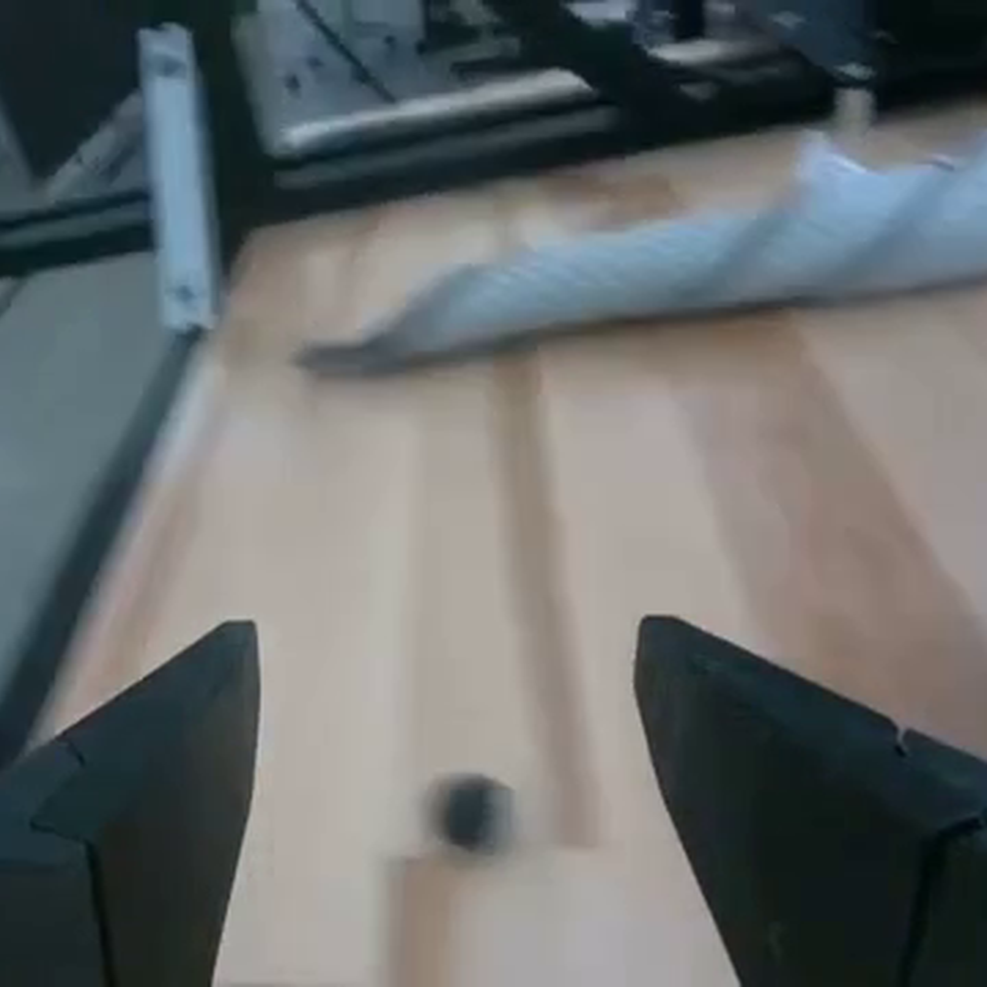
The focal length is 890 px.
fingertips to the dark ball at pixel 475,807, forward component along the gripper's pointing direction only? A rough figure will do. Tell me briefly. 5 centimetres.
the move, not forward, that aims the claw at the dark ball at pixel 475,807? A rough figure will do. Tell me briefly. Slide 1 centimetre to the right and 7 centimetres down.
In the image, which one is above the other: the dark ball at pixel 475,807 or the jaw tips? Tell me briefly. The jaw tips appear above the dark ball at pixel 475,807 in the image.
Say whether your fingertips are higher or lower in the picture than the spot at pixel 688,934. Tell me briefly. In the picture, the fingertips appear higher than the spot at pixel 688,934.
